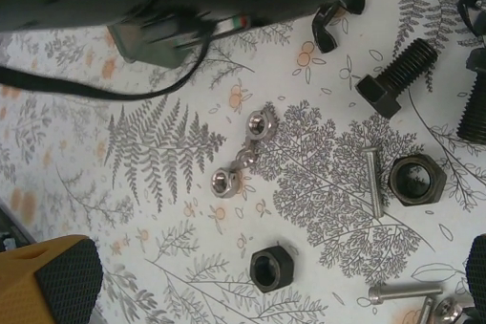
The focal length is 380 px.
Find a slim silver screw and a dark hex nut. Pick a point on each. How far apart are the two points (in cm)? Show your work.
Slim silver screw: pixel (369, 151), depth ≈ 19.7 cm
Dark hex nut: pixel (272, 265), depth ≈ 23.0 cm
Difference across the image ≈ 9.0 cm
Depth difference = 23.0 − 19.7 = 3.3 cm
Distance = √(difference across the image² + depth difference²) = √(9.0² + 3.3²) = 9.6 cm
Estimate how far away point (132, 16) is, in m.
0.098
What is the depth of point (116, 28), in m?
0.290
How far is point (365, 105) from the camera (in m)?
0.211
